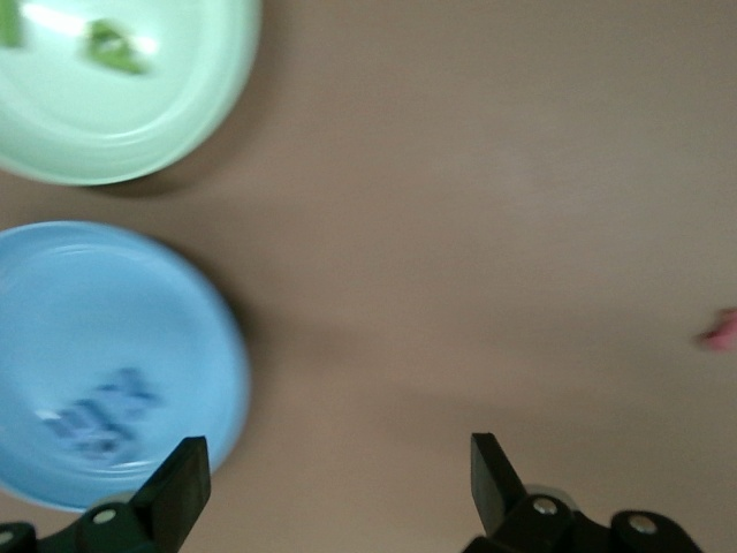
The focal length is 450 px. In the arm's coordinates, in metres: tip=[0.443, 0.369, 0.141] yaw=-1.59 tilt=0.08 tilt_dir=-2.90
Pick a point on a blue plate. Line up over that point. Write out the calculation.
Blue plate: at (123, 362)
Spot straight below the gripper: (348, 323)
Gap right in the picture ≈ -0.155 m
Gap up in the picture ≈ -0.024 m
Picture right, in the arm's axes = (cos(yaw), sin(yaw)) = (cos(-1.59), sin(-1.59)) = (-0.019, -1.000)
Picture up, in the arm's axes = (-sin(yaw), cos(yaw)) = (1.000, -0.019)
Move = gap right · picture right + gap up · picture up = -0.155 · (-0.019, -1.000) + (-0.024) · (1.000, -0.019) = (-0.021, 0.155) m
New position = tip + move = (0.443, 0.369) + (-0.021, 0.155) = (0.422, 0.524) m
Distance to move = √((-0.021)² + 0.155²) = 0.156 m
Lined up already (within 0.02 m)? 0.156 ≥ 0.02, so no
